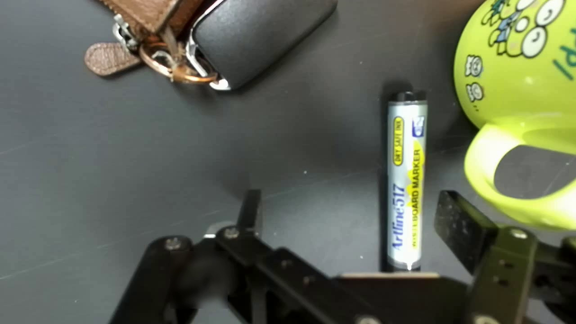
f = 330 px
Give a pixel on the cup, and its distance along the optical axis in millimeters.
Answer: column 522, row 98, 133 mm
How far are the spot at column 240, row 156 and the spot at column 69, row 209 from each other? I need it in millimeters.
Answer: 91 mm
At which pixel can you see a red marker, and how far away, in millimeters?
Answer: No red marker in view
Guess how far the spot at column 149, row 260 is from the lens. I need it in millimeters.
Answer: 99 mm
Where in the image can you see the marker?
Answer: column 407, row 180
